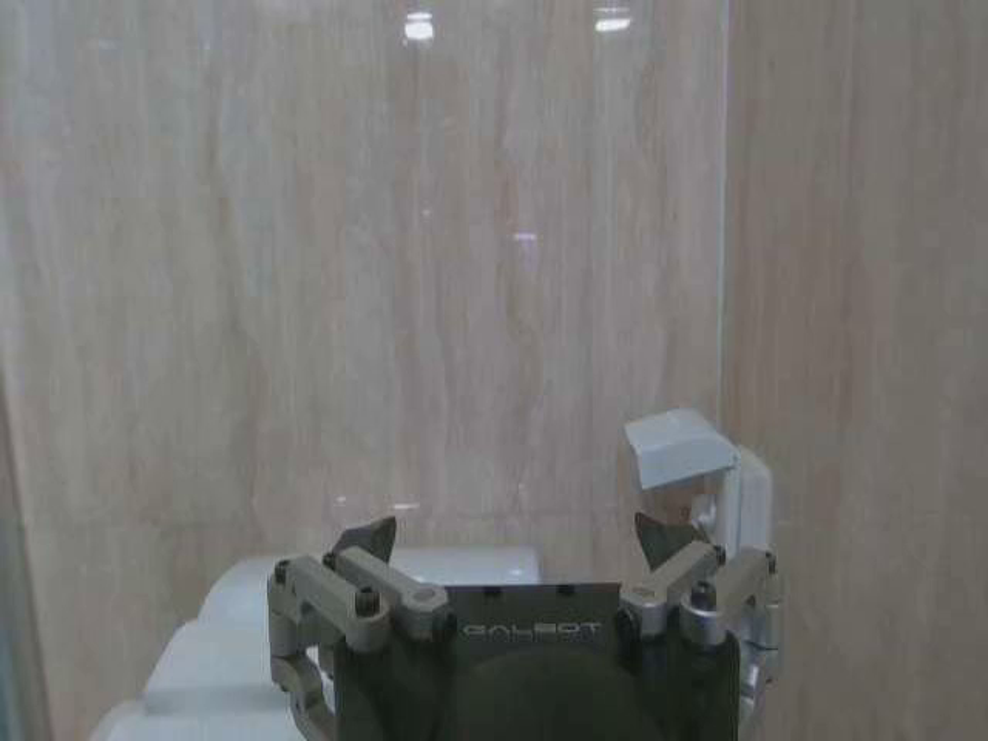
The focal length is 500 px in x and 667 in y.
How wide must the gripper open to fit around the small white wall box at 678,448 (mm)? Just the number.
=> 100
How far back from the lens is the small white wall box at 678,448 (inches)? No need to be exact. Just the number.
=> 23
